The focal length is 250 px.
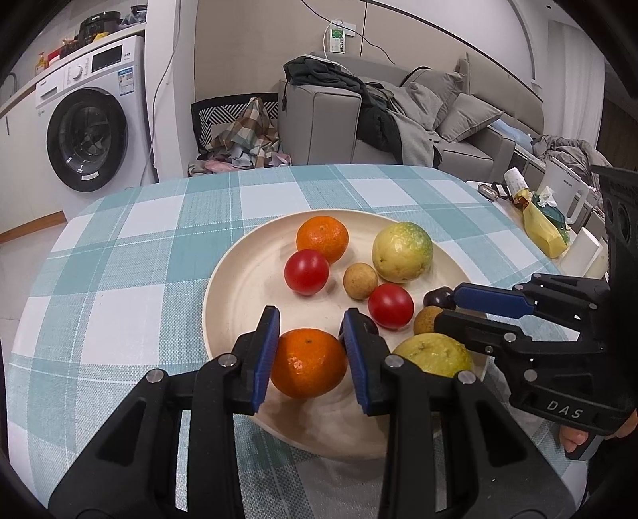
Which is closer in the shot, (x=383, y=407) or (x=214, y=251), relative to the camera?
(x=383, y=407)

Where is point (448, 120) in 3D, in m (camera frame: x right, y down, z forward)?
(0.770, -0.724, 1.079)

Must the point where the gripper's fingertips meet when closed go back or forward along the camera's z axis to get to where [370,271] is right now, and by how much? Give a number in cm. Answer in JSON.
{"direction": "forward", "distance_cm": 3.6}

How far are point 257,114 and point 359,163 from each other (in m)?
0.729

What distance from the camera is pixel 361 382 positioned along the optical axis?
0.249 ft

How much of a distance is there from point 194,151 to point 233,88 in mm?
443

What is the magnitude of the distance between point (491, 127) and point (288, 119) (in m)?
1.249

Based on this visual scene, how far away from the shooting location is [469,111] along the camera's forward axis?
101.9cm

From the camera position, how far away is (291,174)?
0.334m

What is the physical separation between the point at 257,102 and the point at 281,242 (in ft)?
4.400

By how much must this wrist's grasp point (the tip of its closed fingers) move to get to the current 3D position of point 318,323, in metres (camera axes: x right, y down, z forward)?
(0.004, 0.015, 0.029)

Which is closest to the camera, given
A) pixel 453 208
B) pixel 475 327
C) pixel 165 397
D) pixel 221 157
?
pixel 165 397

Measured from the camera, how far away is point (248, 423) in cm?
10.8

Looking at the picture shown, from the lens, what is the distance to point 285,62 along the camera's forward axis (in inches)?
44.35

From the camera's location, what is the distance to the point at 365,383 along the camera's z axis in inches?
2.83

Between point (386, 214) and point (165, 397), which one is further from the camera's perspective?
point (386, 214)

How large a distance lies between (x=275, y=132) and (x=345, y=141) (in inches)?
26.48

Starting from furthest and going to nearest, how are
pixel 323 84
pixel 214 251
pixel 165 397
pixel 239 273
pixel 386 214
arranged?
pixel 323 84 > pixel 386 214 > pixel 214 251 > pixel 239 273 > pixel 165 397

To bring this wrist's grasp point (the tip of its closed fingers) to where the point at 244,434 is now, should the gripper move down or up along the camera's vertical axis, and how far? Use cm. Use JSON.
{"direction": "down", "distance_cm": 6.7}

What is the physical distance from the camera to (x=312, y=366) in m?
0.103

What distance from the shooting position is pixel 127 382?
0.108m

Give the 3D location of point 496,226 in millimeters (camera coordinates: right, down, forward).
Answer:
(281, -36, 293)

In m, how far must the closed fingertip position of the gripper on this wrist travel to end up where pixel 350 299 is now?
0.054

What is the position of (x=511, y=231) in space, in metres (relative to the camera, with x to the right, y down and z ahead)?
(0.314, -0.029, 0.289)

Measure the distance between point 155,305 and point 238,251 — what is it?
80mm

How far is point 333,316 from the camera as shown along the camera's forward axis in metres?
0.165

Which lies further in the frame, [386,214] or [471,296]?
[386,214]
